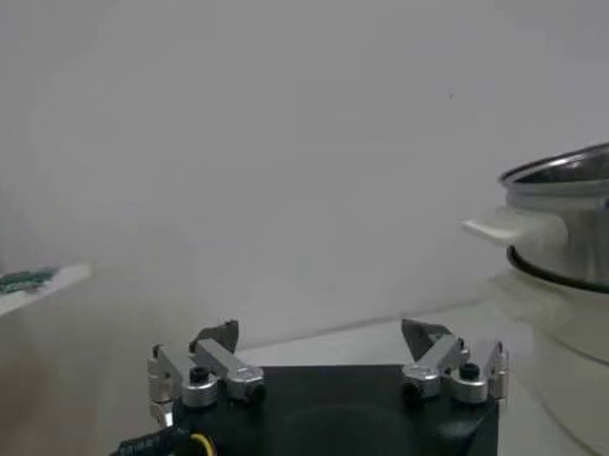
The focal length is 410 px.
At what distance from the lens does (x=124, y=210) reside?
66.3cm

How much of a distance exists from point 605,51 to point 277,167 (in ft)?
1.634

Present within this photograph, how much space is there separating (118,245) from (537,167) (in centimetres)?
61.2

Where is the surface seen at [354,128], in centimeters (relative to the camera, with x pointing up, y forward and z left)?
(15.1, 62.3, -7.4)

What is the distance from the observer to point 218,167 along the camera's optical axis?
2.110 ft

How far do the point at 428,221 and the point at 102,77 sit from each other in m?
0.553

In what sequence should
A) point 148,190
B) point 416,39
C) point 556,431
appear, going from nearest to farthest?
1. point 556,431
2. point 416,39
3. point 148,190

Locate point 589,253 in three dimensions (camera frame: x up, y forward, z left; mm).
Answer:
(-17, 269, -186)

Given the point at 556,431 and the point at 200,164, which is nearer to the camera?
the point at 556,431

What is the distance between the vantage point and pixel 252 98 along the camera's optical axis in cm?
62.2

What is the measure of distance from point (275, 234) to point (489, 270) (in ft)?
1.128

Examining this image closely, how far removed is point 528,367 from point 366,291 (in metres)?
0.267

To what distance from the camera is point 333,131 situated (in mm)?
626

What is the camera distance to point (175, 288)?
684 millimetres

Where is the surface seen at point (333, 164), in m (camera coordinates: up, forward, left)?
(0.098, 0.634, -0.043)

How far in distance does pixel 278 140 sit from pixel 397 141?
18.1cm

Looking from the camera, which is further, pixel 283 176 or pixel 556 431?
pixel 283 176

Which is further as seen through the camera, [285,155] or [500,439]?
[285,155]

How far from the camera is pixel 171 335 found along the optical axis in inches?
27.60

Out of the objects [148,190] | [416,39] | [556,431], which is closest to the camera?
[556,431]

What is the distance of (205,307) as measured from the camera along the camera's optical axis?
2.257 ft

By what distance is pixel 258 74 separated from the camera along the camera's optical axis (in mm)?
615

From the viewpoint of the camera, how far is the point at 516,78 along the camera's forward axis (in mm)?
600
